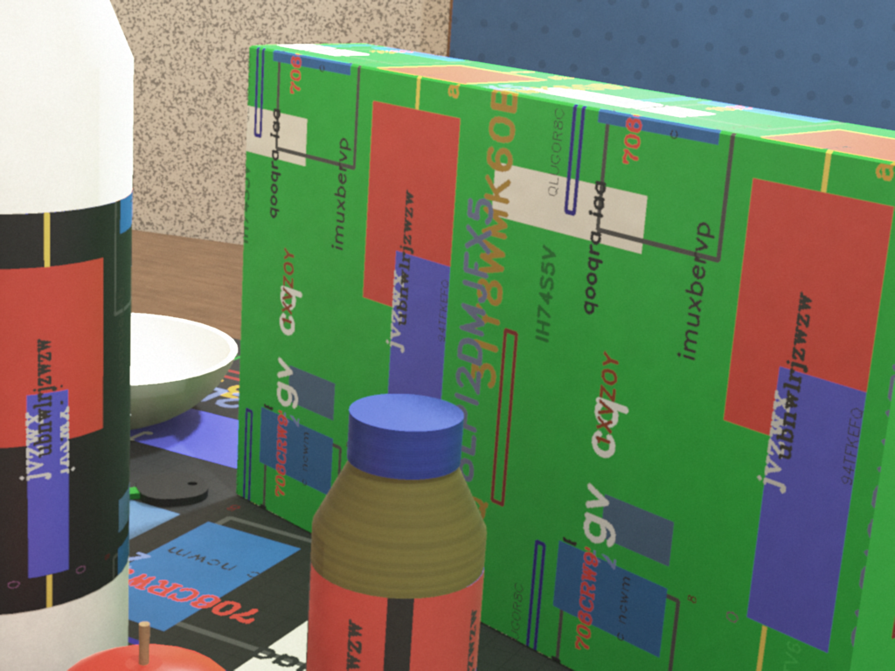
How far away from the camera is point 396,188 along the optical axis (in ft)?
1.665

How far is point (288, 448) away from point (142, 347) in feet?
0.596

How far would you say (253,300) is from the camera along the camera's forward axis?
0.575 metres

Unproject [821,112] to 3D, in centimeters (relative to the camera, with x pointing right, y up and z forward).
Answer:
(35.6, 21.3, 143.8)

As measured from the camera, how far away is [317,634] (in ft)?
1.304

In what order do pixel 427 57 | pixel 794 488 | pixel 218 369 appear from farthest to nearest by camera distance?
1. pixel 218 369
2. pixel 427 57
3. pixel 794 488

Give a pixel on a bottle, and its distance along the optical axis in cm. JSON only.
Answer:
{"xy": [398, 546], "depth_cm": 38.1}

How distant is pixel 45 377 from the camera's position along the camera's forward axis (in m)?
0.394

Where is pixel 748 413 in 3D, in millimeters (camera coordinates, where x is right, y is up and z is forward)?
(83, -22, 416)

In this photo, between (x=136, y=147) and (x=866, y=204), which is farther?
(x=136, y=147)

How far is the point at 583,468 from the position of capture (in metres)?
0.464

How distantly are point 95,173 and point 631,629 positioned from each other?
0.209m

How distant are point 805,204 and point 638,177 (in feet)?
0.183

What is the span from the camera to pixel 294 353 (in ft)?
1.841

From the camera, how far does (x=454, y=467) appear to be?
1.281 feet

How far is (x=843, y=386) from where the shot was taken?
39.3 cm

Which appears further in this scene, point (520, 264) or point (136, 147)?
point (136, 147)

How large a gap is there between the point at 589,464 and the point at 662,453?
29mm
